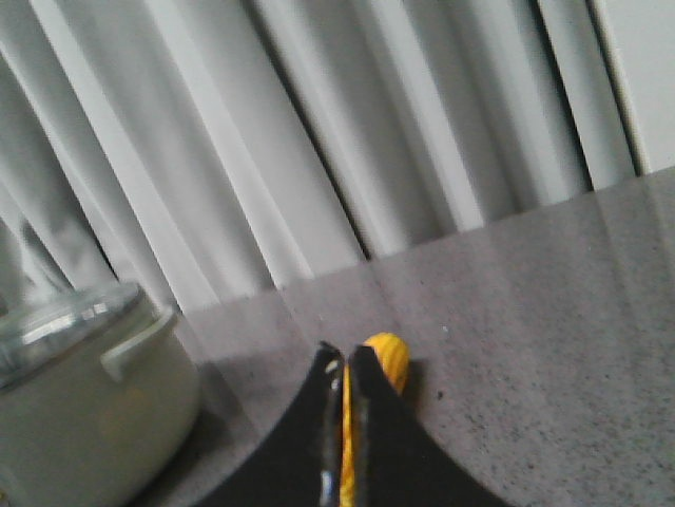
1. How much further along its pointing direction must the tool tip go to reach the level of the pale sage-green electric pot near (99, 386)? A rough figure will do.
About 22 cm
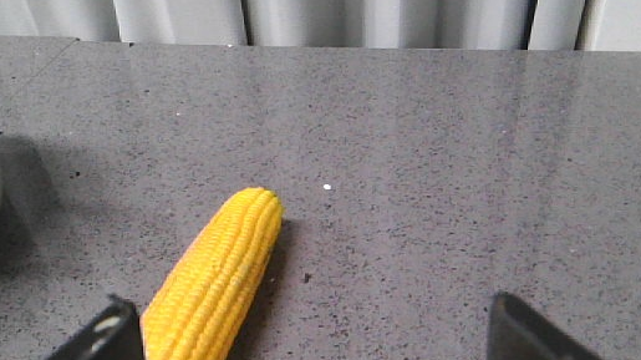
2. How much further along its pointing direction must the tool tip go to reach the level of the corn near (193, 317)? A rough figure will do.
About 17 cm
